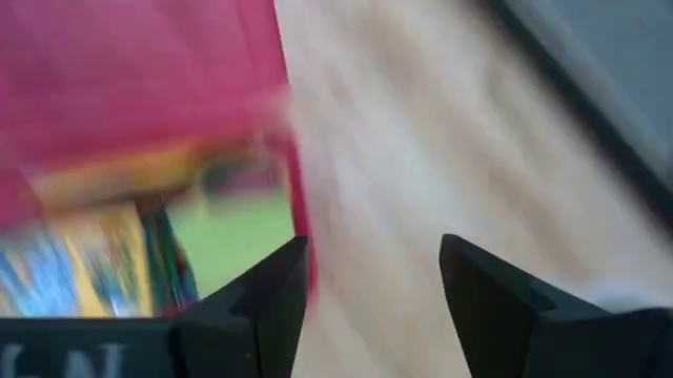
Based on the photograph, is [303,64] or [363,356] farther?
[303,64]

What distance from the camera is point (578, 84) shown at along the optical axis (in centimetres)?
33.4

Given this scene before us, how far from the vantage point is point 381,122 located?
0.320 m

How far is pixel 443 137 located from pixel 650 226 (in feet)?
0.635

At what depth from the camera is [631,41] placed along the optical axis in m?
0.350

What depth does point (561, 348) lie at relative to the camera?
0.054 metres

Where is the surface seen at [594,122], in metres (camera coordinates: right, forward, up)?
(0.244, 0.322, 0.065)

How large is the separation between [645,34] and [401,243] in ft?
1.134

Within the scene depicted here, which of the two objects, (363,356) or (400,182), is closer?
(363,356)

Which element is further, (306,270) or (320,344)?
(320,344)

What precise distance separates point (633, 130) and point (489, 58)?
0.151m

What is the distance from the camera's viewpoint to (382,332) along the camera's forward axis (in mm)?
269

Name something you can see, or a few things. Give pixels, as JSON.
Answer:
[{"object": "crayon box", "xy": [95, 263]}]

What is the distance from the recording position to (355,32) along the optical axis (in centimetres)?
34.8

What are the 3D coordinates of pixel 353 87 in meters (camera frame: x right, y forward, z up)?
(0.014, 0.329, 0.099)

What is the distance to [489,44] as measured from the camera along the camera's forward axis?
34.5 cm

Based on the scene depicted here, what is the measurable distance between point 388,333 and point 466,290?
20.4 cm

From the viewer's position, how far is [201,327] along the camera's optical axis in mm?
44
